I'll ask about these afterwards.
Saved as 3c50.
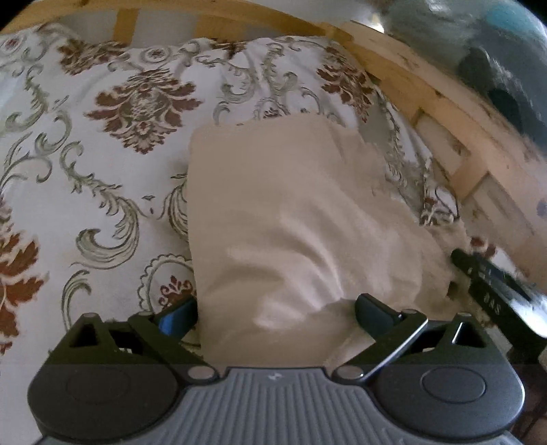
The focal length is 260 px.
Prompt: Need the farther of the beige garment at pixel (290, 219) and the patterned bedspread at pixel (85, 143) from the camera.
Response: patterned bedspread

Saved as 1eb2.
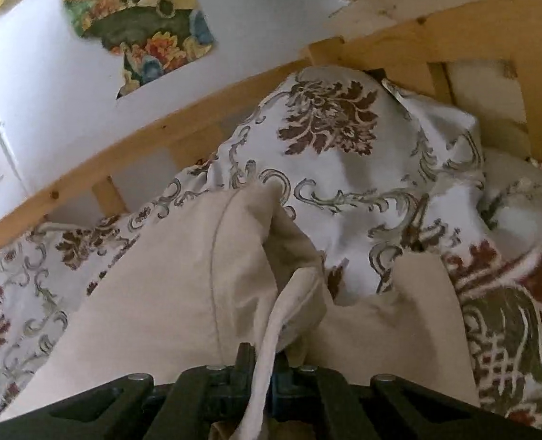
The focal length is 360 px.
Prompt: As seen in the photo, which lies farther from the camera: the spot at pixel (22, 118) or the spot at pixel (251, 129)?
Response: spot at pixel (22, 118)

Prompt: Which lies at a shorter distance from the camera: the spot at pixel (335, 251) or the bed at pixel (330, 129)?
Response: spot at pixel (335, 251)

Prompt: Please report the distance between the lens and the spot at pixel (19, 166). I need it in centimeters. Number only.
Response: 70.6

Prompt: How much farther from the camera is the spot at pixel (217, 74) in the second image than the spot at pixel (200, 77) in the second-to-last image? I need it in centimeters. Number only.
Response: 37.5

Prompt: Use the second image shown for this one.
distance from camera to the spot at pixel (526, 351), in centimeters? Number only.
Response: 10.9

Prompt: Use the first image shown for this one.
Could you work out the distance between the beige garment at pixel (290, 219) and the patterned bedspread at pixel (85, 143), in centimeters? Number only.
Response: 26.4

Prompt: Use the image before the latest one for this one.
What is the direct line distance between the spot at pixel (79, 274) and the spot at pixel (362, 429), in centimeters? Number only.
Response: 20.3

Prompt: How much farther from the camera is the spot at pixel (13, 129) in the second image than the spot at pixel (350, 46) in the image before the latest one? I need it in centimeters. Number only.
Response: 15.8

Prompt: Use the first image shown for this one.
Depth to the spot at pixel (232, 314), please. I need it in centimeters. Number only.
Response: 12.4

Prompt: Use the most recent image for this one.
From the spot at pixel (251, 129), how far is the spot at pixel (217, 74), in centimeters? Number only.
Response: 23.6

